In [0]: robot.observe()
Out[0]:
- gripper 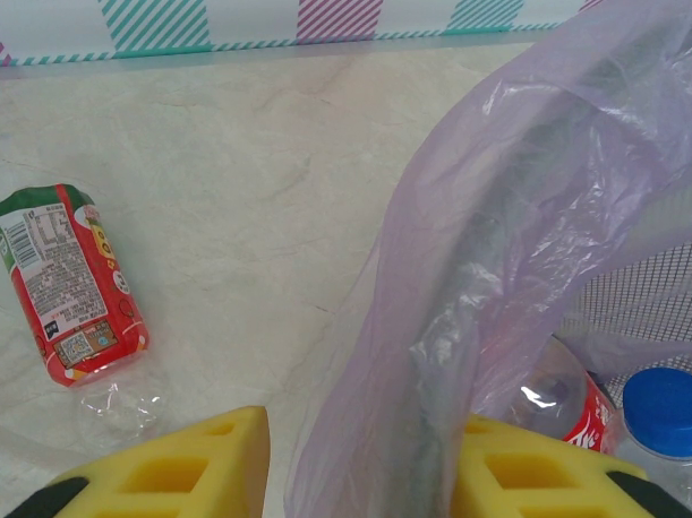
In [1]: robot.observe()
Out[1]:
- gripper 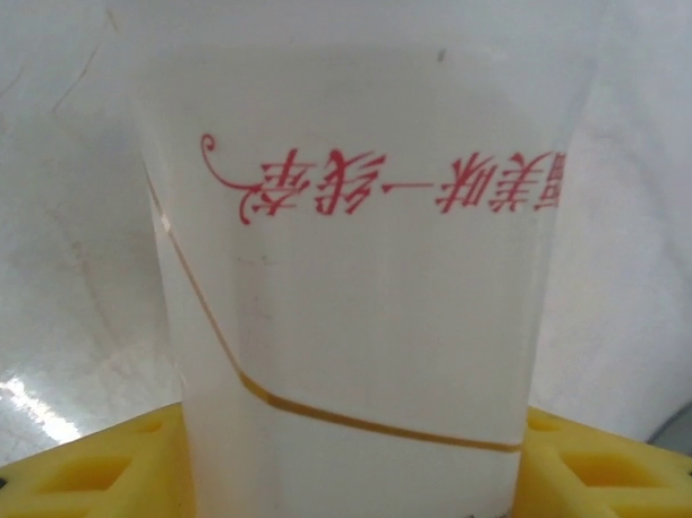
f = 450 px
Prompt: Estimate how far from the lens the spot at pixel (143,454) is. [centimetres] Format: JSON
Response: {"estimate_cm": 6.9}

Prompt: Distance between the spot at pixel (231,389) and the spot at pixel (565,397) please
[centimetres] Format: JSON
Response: {"estimate_cm": 19.6}

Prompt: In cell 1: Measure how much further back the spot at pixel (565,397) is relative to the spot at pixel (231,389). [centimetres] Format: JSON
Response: {"estimate_cm": 14.6}

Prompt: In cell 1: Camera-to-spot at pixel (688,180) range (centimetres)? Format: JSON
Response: {"estimate_cm": 22.1}

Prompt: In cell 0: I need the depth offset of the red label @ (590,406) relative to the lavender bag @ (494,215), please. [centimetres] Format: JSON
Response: {"estimate_cm": 13.8}

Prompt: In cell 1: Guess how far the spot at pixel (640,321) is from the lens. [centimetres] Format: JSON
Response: {"estimate_cm": 22.7}

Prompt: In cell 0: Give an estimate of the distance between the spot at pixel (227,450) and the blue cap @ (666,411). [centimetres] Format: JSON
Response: {"estimate_cm": 17.9}

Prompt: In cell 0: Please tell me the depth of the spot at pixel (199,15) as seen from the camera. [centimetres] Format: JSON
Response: {"estimate_cm": 40.6}

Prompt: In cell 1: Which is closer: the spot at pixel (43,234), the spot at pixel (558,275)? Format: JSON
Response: {"estimate": "spot at pixel (43,234)"}

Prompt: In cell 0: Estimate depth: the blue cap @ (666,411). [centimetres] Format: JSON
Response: {"estimate_cm": 17.3}

